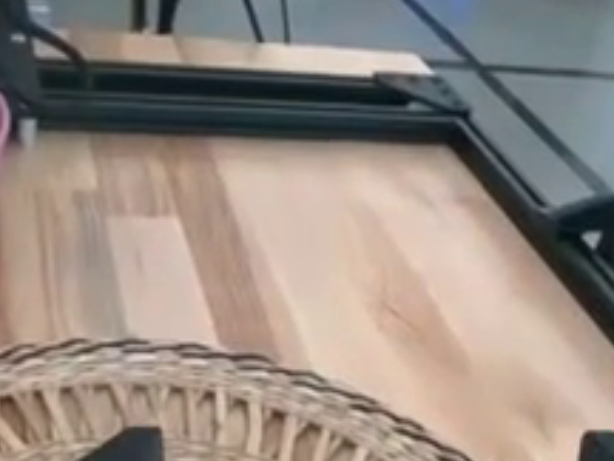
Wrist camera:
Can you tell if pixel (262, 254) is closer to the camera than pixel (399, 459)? no
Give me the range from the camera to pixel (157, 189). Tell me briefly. 0.578 m.
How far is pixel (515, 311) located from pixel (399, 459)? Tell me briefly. roughly 0.160 m
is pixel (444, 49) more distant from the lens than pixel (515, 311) yes
